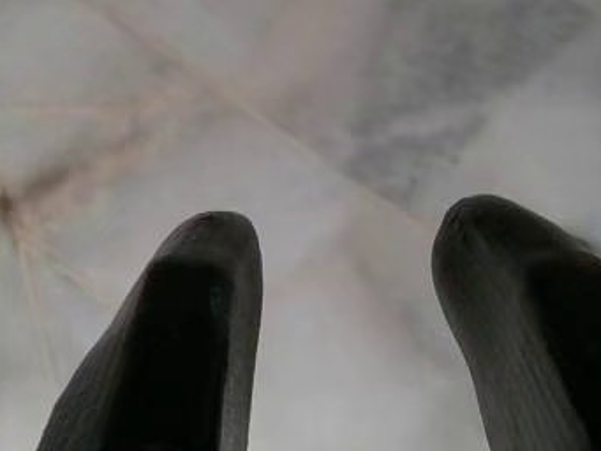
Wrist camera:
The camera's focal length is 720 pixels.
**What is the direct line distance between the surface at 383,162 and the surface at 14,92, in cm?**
39.5

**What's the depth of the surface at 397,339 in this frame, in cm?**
69.3

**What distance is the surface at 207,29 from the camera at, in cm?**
70.2

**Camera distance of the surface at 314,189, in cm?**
69.1

